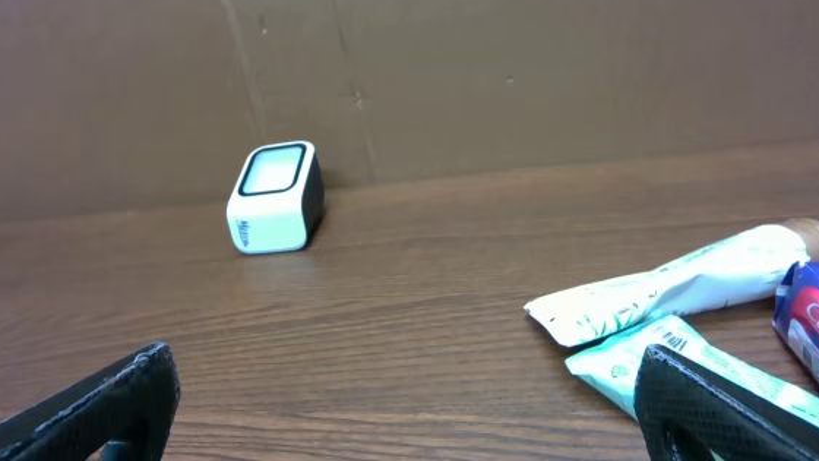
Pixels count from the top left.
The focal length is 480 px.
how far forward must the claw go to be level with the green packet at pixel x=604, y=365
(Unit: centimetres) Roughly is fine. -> 15 centimetres
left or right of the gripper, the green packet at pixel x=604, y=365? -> Right
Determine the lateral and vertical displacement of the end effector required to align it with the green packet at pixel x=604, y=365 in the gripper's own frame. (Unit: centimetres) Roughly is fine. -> 12 centimetres to the right, 14 centimetres down
